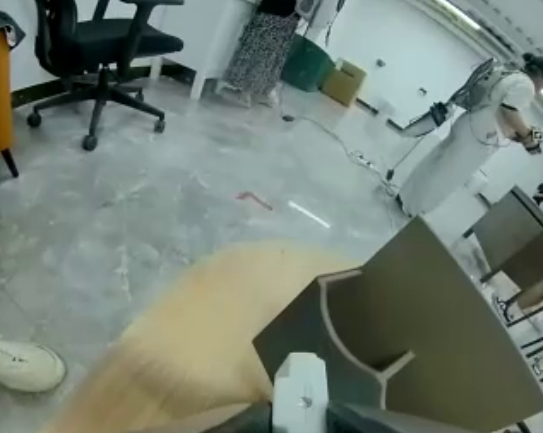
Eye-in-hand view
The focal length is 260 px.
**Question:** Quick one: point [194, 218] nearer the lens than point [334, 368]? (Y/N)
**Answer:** N

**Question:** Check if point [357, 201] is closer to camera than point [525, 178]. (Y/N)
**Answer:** Y

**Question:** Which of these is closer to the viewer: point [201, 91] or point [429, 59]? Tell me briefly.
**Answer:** Point [201, 91] is closer to the camera.

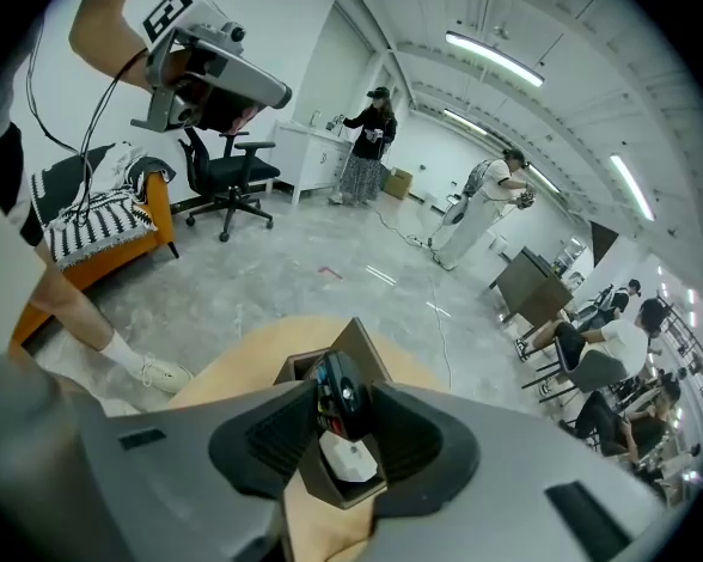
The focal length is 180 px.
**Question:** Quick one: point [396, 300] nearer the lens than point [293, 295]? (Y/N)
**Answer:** N

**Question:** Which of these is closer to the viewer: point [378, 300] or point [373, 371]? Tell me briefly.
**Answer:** Point [373, 371] is closer to the camera.

